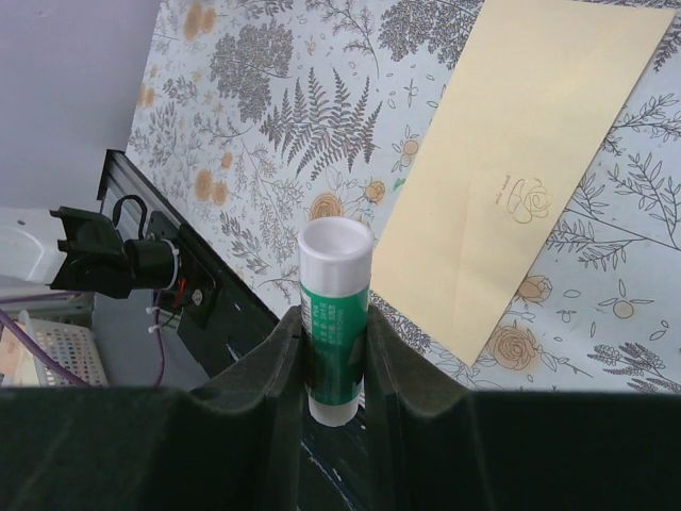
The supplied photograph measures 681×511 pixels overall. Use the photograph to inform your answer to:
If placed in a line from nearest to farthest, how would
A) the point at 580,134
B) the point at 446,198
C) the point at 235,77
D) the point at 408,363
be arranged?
1. the point at 408,363
2. the point at 580,134
3. the point at 446,198
4. the point at 235,77

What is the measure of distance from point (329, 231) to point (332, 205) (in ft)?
0.849

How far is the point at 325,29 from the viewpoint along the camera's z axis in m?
0.373

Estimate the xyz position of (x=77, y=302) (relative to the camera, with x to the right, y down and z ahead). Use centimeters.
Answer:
(-49.4, 8.0, 77.6)

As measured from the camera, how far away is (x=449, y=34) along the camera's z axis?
0.953 ft

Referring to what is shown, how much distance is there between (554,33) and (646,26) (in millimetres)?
45

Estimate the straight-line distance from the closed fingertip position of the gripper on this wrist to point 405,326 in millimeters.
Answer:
171

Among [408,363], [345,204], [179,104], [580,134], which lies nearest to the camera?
[408,363]

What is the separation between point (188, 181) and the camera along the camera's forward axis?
0.533 metres

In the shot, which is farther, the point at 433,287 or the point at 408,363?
the point at 433,287

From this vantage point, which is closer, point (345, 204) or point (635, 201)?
point (635, 201)

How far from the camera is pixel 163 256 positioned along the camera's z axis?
0.510 metres

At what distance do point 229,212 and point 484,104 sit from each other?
29.9 centimetres

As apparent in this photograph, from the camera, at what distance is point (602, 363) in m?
0.225

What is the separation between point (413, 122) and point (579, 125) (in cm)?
11.4

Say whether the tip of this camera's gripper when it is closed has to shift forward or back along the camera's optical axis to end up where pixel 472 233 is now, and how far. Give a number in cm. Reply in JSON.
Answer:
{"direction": "forward", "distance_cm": 12.5}

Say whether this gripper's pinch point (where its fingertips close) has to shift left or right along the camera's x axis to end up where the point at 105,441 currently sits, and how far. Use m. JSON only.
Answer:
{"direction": "left", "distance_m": 0.016}

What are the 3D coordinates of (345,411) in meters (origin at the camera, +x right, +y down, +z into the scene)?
(0.001, 0.048, 0.132)

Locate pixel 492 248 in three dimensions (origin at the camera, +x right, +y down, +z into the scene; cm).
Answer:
(9.6, -0.7, 26.5)

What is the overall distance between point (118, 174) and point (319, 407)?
75.7cm

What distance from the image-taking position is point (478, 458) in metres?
0.030

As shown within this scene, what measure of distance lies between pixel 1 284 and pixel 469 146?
0.792 meters

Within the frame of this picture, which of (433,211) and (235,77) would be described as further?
(235,77)

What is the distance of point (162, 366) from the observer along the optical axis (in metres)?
0.557

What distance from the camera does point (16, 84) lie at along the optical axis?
0.588m

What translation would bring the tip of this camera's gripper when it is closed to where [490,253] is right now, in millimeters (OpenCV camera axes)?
(96, -23, 117)

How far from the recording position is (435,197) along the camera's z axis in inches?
11.56
